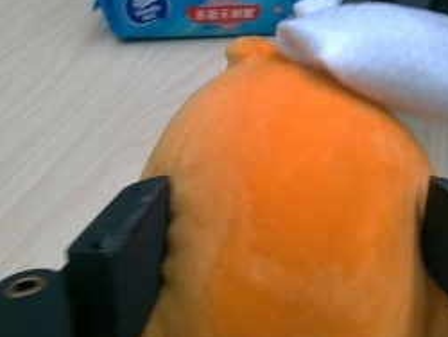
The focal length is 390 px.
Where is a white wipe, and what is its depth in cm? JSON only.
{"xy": [413, 56], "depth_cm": 10.5}
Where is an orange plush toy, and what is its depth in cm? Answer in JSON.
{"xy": [303, 305], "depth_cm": 8.0}
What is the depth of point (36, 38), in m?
0.332
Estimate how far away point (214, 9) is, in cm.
31.3
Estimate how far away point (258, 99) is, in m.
0.092
